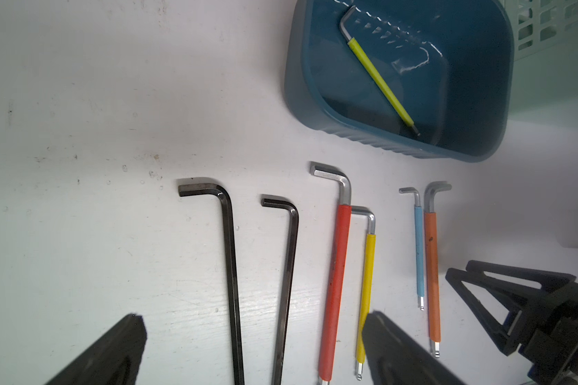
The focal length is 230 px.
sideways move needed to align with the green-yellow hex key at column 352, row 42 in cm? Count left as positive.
-10.7
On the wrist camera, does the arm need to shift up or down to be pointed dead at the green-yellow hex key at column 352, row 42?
up
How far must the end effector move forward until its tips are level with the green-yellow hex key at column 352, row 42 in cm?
23.5
